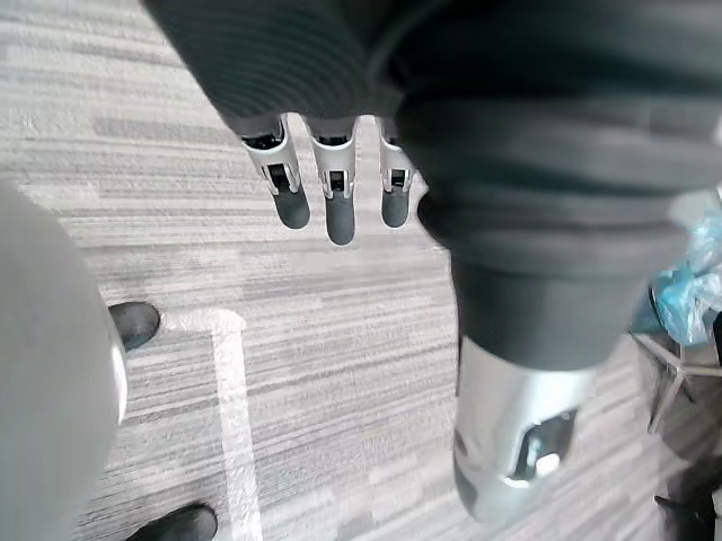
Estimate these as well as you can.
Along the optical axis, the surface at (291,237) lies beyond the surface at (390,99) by 0.51m.
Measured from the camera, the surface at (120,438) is 0.45m away.
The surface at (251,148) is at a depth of 0.11m.
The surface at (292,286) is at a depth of 0.57m.
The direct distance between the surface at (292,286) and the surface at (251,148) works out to 0.47m.
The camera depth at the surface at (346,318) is 0.61m.
